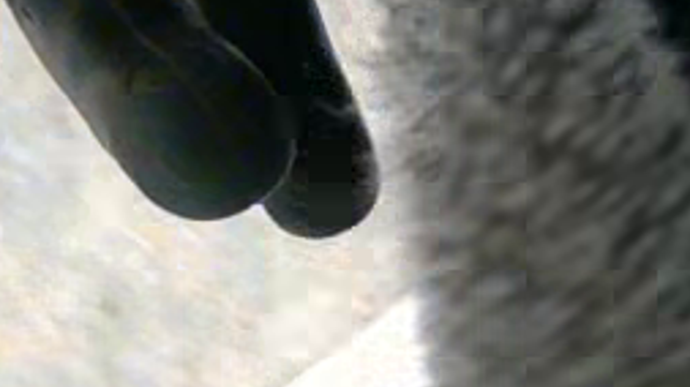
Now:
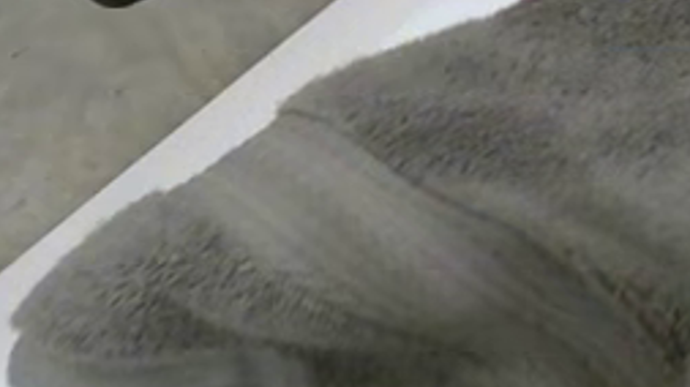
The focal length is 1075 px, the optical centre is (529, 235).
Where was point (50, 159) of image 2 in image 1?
[333, 290]
